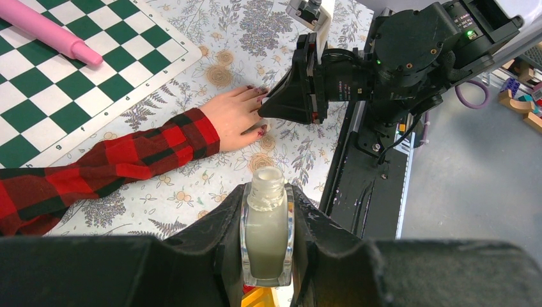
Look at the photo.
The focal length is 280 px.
Say how far the surface at column 114, row 228 is from the surface at column 36, row 98.
A. 21 cm
B. 38 cm
C. 12 cm
A
Say how far the surface at column 102, row 232 is from the surface at column 427, row 11.
A. 42 cm
B. 385 cm
C. 89 cm
D. 185 cm
A
Say how far the surface at column 96, row 12 is from the surface at column 62, row 158.
A. 116 cm
B. 54 cm
C. 26 cm
C
Is the separation between the surface at column 376, row 178 and the camera under 80 cm?
A. No
B. Yes
B
